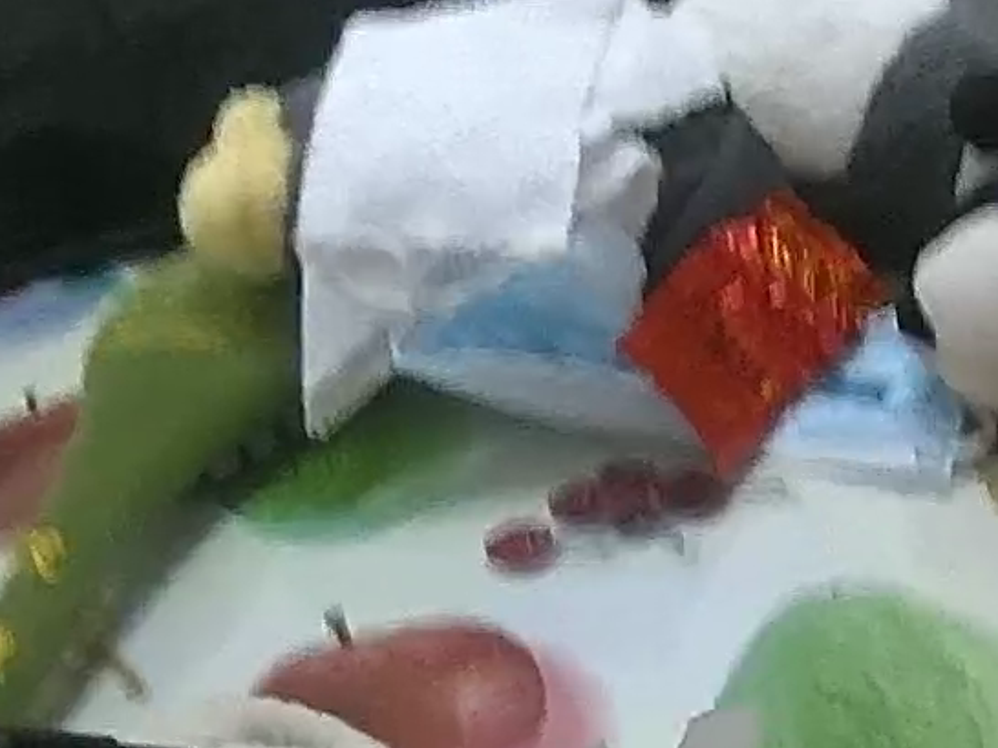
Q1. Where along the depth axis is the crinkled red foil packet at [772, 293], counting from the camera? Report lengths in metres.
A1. approximately 0.42 meters

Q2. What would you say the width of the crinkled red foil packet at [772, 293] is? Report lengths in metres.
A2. approximately 0.06 meters

